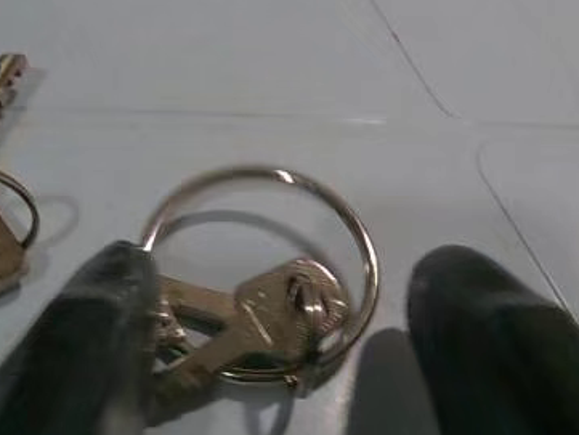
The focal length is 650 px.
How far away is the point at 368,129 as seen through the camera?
0.495 ft

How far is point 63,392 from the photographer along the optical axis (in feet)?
0.207

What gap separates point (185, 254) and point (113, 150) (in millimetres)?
29

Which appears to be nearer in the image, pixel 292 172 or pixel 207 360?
pixel 207 360

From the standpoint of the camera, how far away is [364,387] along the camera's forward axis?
4.25 inches

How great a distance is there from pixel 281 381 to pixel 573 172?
0.089 m

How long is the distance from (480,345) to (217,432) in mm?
42

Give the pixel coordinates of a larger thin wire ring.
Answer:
(372,267)

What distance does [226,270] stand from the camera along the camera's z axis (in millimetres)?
116

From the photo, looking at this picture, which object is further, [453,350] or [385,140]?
[385,140]

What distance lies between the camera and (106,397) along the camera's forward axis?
0.067 metres

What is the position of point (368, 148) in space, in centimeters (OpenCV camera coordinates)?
(1.7, -1.5, 14.6)

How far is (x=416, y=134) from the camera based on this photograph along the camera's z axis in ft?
0.501

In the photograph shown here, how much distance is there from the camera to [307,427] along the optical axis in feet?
0.333

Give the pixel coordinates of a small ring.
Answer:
(36, 203)

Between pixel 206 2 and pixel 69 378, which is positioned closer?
pixel 69 378

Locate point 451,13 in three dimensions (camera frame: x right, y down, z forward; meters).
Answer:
(0.045, -0.057, 0.191)

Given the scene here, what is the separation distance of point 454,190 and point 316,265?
0.134ft

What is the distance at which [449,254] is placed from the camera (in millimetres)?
108
